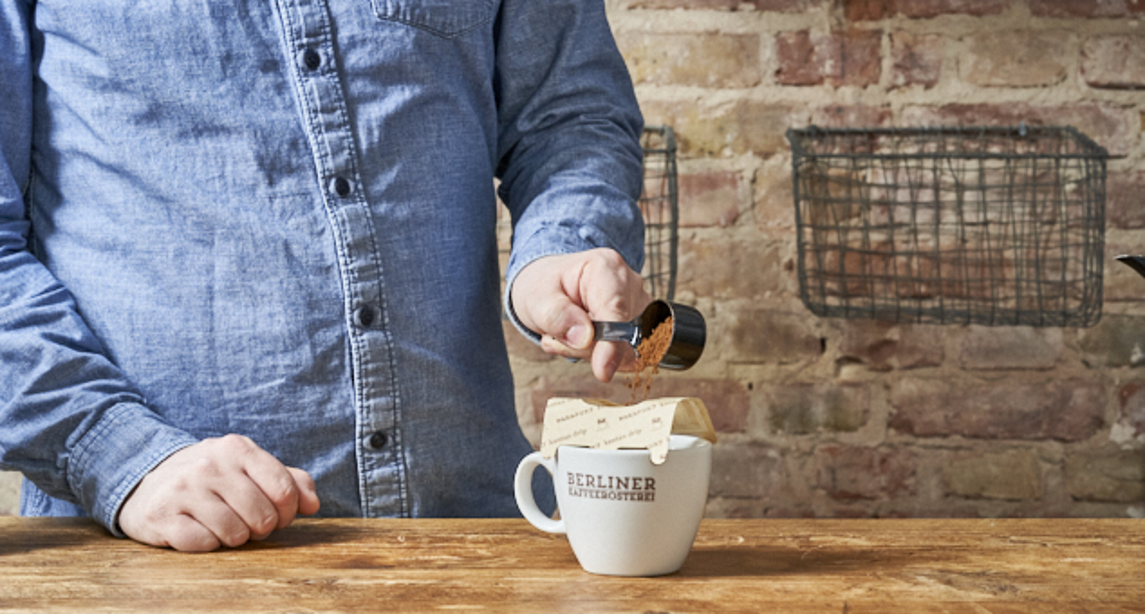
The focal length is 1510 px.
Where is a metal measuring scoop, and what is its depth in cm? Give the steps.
Position in the image: (651, 320)
Edge pixels: (593, 324), (707, 336)
Span in the image = sqrt((707 - 593)^2 + (336 - 324)^2) = 115 px
Actual span: about 7.8 cm
Depth = focal length * actual span / span in the image = 1510 * 7.8 / 115 = 102.4 cm
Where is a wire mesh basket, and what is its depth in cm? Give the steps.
Position in the image: (950, 223)
Edge pixels: (795, 215), (1102, 233)
Span in the image = sqrt((1102 - 795)^2 + (233 - 215)^2) = 308 px
Actual span: about 35.8 cm
Depth = focal length * actual span / span in the image = 1510 * 35.8 / 308 = 175.5 cm
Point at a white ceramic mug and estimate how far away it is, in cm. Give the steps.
Position in the image: (623, 504)
Edge pixels: (517, 501), (703, 506)
Span in the image = sqrt((703 - 517)^2 + (506 - 501)^2) = 186 px
Actual span: about 12.0 cm
Depth = focal length * actual span / span in the image = 1510 * 12.0 / 186 = 97.4 cm
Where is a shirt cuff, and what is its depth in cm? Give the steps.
Position in the image: (120, 459)
Edge pixels: (82, 504), (158, 416)
Span in the image = sqrt((158 - 82)^2 + (504 - 416)^2) = 116 px
Actual span: about 8.6 cm
Depth = focal length * actual span / span in the image = 1510 * 8.6 / 116 = 111.9 cm
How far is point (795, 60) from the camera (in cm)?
180.1
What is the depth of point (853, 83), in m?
1.798
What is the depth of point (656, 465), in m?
0.962
